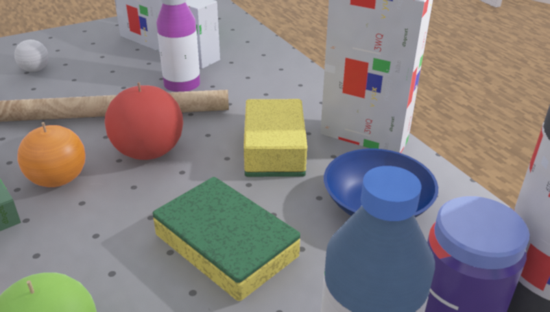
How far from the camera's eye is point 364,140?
627 millimetres

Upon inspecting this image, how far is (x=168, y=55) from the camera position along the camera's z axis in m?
0.702

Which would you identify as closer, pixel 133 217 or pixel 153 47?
pixel 133 217

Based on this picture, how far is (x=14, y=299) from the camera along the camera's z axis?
37.2 cm

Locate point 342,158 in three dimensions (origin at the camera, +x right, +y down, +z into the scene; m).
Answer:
(0.068, 0.002, 0.566)

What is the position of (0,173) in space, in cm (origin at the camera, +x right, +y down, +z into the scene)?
(-28.6, 1.9, 58.7)

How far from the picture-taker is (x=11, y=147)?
2.053 feet

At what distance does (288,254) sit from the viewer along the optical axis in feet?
1.566

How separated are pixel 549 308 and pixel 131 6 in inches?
26.15

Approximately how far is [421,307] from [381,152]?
0.895 feet

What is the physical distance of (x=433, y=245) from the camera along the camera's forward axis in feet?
1.289

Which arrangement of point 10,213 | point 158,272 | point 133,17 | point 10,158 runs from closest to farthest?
point 158,272
point 10,213
point 10,158
point 133,17

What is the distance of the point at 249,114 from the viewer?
0.615 metres

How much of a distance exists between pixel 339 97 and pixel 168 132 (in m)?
0.187

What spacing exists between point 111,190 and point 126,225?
57 mm

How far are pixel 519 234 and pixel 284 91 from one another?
412mm

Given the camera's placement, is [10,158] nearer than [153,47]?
Yes

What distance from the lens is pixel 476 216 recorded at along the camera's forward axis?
390 mm

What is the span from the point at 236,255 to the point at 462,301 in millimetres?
176

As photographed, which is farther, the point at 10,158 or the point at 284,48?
the point at 284,48

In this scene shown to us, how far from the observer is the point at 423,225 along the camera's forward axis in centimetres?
52.8

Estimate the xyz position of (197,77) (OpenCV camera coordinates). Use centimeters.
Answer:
(-10.1, -10.3, 73.5)

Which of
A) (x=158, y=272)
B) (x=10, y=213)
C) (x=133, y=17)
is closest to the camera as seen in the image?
(x=158, y=272)
